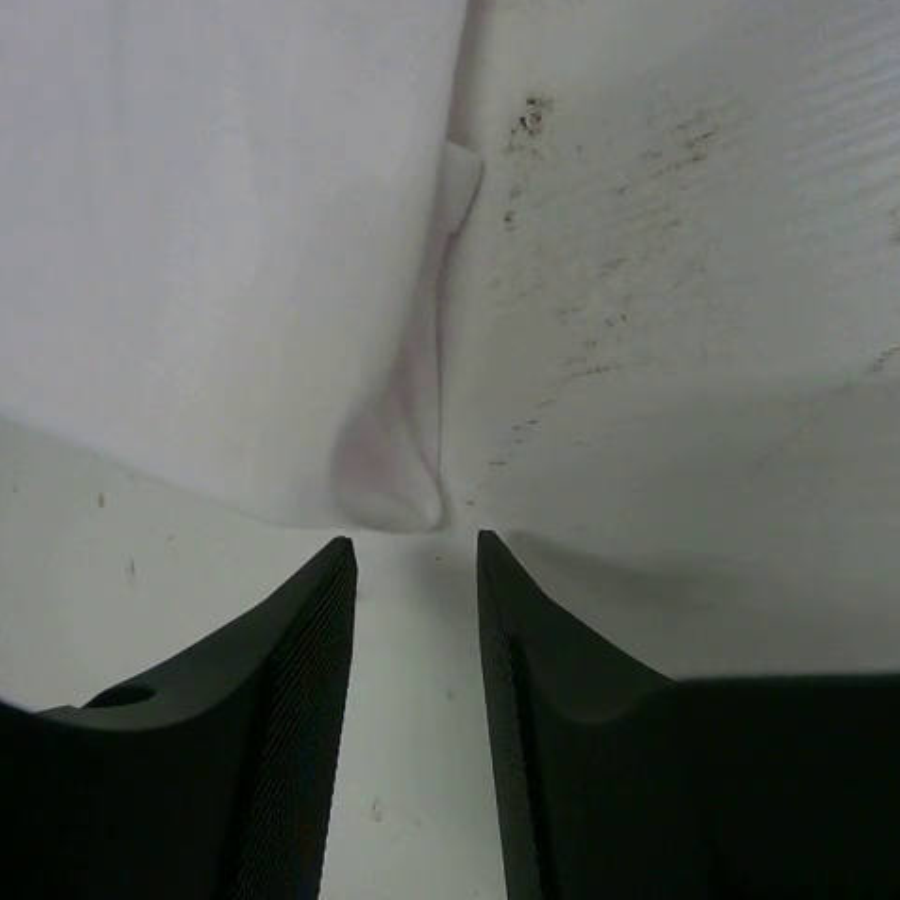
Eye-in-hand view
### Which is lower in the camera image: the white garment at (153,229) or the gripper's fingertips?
The gripper's fingertips

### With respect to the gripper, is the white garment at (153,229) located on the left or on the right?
Left

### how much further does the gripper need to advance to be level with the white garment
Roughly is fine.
Approx. 11 cm

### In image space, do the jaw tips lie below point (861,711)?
No

